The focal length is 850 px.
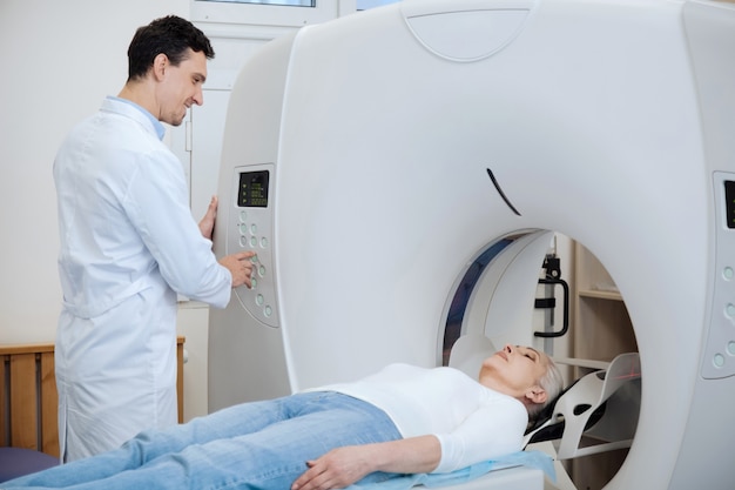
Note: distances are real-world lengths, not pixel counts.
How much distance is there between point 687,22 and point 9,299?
7.23 ft

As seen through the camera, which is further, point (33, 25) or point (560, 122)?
point (33, 25)

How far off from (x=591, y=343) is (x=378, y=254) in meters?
1.11

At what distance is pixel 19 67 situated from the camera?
2.71 meters

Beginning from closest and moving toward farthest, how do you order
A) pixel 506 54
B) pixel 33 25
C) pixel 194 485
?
pixel 194 485 → pixel 506 54 → pixel 33 25

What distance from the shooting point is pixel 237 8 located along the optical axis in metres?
3.06

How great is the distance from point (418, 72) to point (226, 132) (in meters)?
0.66

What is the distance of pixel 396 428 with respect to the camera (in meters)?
1.57

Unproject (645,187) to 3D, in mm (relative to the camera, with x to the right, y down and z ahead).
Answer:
(460, -95, 1412)

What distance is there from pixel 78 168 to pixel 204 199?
1151mm

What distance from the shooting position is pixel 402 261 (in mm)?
1782

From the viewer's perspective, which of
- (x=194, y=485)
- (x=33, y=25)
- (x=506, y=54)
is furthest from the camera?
(x=33, y=25)

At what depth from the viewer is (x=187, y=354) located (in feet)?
9.65

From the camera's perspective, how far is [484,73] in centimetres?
159

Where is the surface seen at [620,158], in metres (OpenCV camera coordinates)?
(0.43, -0.15, 1.43)

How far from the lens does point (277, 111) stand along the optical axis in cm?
191

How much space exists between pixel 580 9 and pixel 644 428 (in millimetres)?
743

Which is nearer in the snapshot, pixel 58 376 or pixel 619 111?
pixel 619 111

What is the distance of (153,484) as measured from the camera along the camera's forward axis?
128 centimetres

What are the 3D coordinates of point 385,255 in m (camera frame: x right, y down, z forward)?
(0.04, 0.02, 1.78)

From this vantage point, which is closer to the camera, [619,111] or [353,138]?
[619,111]

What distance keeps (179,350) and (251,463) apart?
4.94 feet

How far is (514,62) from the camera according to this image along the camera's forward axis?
1.54 meters
